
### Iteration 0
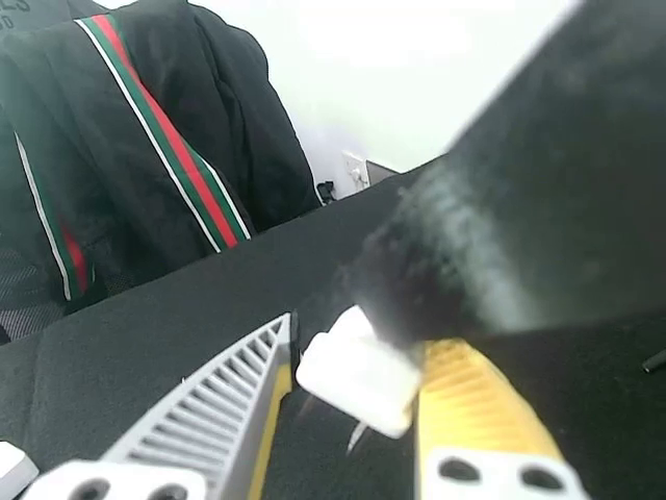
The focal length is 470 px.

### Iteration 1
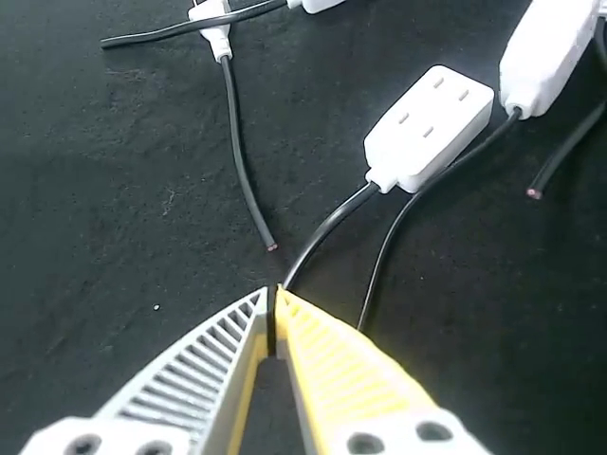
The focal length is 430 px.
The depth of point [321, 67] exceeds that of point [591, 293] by 70 millimeters.
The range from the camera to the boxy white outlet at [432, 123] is 164 millimeters.
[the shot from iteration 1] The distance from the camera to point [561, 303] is 148 millimeters.
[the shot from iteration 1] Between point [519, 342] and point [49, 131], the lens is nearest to point [519, 342].
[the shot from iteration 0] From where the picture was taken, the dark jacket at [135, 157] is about 520 millimeters away.
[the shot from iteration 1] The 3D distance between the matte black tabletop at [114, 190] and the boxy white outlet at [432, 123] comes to 156 millimeters.
